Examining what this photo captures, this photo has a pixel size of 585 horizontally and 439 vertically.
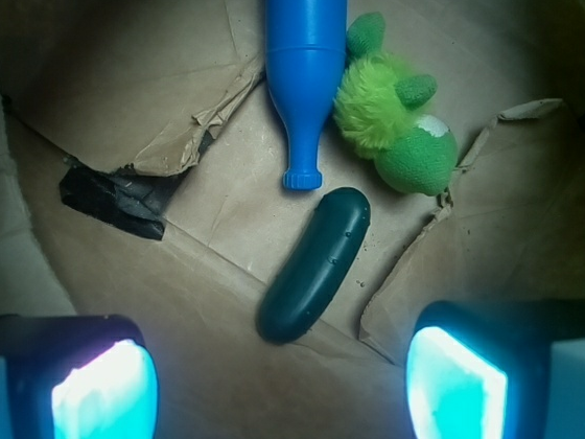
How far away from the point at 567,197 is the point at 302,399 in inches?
6.31

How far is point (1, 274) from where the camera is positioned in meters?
0.138

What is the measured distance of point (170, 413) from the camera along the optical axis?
0.490ft

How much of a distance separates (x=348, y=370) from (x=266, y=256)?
6.6 centimetres

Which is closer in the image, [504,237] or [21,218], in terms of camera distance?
[21,218]

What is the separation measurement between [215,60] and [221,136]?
3.6 cm

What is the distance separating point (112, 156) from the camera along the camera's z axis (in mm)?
143

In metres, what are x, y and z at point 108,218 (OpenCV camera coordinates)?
(-0.081, 0.000, 0.145)

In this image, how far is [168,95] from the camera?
15.0cm

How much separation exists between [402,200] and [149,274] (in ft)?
0.404

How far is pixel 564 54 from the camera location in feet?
0.534

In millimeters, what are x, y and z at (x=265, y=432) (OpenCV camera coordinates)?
(-12, 99, 156)

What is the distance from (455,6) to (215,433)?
0.233m

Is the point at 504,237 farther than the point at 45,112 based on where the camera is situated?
Yes

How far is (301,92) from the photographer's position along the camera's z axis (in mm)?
137

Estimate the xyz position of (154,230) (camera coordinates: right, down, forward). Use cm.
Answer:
(-6.2, 0.5, 15.0)

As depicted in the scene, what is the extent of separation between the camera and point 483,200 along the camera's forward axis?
171mm

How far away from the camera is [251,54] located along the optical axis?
15.8cm

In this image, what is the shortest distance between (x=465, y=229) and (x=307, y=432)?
12.2 cm

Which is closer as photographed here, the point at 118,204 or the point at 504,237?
the point at 118,204

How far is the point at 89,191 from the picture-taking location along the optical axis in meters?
0.140
